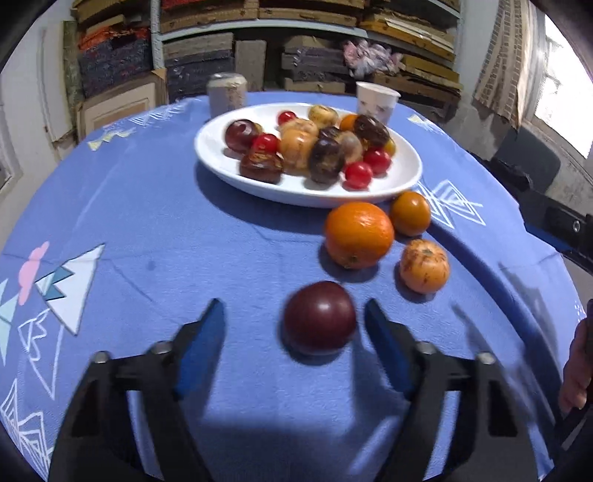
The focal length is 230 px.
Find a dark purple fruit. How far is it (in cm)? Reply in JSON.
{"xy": [319, 317], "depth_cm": 9.7}
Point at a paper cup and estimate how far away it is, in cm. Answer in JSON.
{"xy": [378, 100], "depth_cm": 28.5}
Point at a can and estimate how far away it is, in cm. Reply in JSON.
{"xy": [226, 93], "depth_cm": 28.3}
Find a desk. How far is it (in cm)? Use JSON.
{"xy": [166, 237], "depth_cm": 16.6}
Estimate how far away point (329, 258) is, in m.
0.161
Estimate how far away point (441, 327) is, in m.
0.126
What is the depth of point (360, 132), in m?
0.203
